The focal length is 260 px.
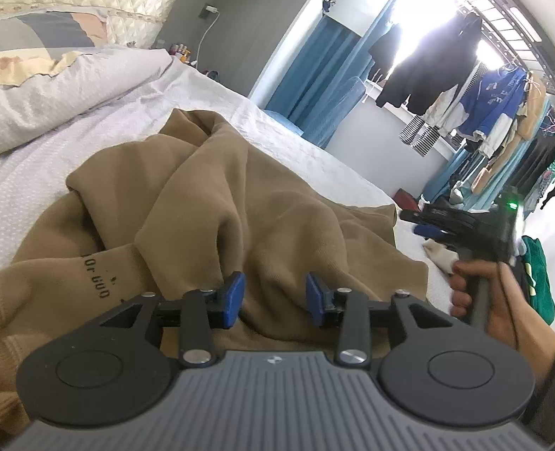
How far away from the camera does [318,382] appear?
0.053 metres

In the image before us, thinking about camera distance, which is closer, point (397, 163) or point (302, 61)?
point (302, 61)

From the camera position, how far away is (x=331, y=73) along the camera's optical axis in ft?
6.277

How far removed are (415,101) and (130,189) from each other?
1587 millimetres

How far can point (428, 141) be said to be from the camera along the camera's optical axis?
1639mm

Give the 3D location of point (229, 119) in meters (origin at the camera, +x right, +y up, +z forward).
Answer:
(-0.121, 0.266, 0.620)

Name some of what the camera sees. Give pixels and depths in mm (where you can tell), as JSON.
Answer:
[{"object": "white duvet", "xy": [64, 97], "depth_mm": 232}, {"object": "bed", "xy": [312, 150]}]

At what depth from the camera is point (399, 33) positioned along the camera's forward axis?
4.630ft

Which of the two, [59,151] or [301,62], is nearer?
[59,151]

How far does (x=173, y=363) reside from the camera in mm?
58

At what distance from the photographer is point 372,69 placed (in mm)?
1691

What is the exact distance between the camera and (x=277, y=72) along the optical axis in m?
1.606

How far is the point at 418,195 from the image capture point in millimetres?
2406

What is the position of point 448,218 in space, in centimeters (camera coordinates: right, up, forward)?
(21.3, 0.7, 28.1)

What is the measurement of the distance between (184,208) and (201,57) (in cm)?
146.6

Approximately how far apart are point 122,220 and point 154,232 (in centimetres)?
5.8

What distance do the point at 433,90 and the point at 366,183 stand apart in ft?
2.882

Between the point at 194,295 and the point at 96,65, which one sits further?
the point at 96,65
